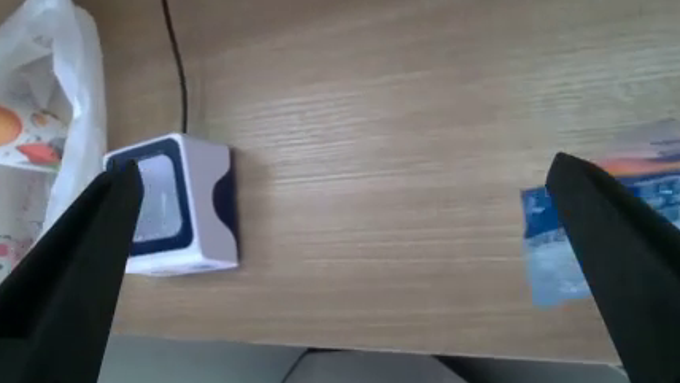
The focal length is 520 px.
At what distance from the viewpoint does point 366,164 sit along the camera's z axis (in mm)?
409

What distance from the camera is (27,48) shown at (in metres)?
0.525

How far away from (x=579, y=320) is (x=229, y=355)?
1096 mm

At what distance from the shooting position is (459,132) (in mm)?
381

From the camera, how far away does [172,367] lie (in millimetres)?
1361

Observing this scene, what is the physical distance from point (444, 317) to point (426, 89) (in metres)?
0.166

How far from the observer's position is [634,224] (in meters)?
0.094

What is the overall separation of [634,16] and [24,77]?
572 mm

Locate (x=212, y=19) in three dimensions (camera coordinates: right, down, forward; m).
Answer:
(-0.124, -0.166, 0.499)

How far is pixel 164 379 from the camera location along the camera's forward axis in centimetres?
136.5

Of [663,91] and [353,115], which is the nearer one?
[663,91]

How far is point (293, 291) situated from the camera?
42.2 centimetres

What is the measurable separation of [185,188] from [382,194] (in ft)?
0.505

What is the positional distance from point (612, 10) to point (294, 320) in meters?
0.313

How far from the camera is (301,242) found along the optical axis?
0.424 meters

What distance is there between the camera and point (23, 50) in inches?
20.59

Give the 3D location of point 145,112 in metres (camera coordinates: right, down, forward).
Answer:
(-0.200, -0.082, 0.522)

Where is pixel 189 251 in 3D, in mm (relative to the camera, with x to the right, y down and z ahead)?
(-118, 47, 400)

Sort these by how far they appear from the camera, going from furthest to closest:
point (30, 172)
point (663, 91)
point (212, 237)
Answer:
point (30, 172)
point (212, 237)
point (663, 91)

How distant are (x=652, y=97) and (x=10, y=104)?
541 mm

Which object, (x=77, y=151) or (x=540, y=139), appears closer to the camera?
(x=540, y=139)

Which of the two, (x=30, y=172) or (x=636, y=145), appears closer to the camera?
(x=636, y=145)

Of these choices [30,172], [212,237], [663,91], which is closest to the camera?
[663,91]
